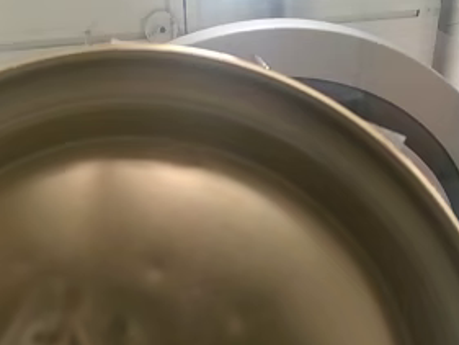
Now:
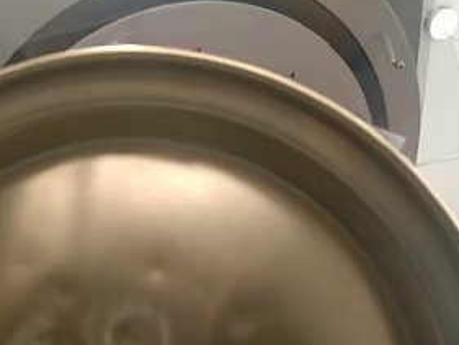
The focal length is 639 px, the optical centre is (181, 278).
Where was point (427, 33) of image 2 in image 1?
out of view
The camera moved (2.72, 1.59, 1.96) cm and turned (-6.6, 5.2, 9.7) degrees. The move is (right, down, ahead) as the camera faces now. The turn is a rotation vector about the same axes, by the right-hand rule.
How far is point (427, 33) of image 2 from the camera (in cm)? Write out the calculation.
Match in image 1: out of view, so can't triangulate
Depth by eye: about 181.0 cm
